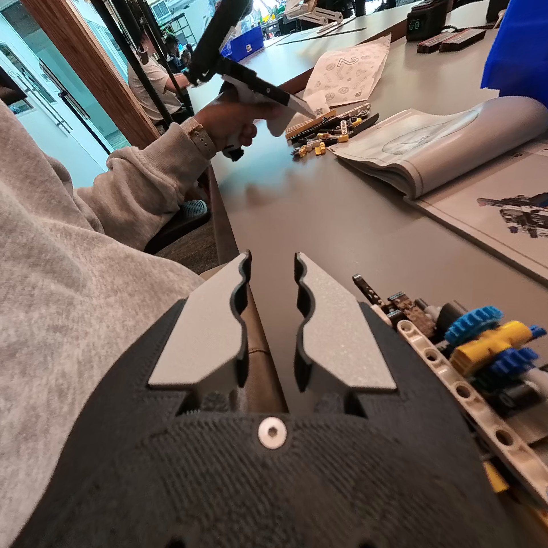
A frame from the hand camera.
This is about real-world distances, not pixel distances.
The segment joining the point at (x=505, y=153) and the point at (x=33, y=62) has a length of 684.8cm.
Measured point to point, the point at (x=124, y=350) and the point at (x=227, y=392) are 12.1cm apart.
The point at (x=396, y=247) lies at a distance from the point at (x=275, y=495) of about 19.6cm.
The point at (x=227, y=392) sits 7.4cm from the camera.
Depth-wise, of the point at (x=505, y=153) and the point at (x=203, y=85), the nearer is the point at (x=505, y=153).
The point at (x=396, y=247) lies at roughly 19.5cm from the camera.
